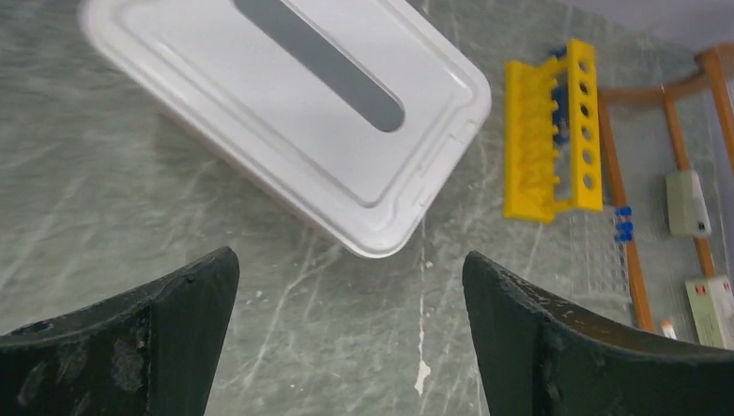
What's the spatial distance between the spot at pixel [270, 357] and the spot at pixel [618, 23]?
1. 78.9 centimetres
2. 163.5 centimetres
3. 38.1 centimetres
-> 1
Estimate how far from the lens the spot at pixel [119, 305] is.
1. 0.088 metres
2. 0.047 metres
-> 1
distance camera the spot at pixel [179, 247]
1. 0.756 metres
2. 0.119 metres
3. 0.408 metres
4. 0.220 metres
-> 3
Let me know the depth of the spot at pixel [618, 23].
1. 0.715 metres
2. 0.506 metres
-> 1
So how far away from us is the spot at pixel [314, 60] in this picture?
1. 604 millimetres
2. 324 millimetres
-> 2
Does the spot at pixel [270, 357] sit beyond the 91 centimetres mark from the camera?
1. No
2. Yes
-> 1
